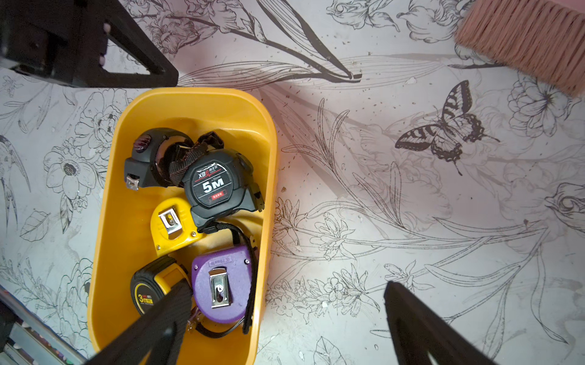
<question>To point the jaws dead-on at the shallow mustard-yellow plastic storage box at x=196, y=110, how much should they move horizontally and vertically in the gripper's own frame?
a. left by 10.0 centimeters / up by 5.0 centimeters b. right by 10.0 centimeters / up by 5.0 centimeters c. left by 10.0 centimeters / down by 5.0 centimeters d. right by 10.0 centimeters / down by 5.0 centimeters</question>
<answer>a. left by 10.0 centimeters / up by 5.0 centimeters</answer>
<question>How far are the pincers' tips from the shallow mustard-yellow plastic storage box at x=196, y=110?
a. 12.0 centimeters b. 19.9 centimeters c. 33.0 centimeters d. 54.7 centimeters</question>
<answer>b. 19.9 centimeters</answer>
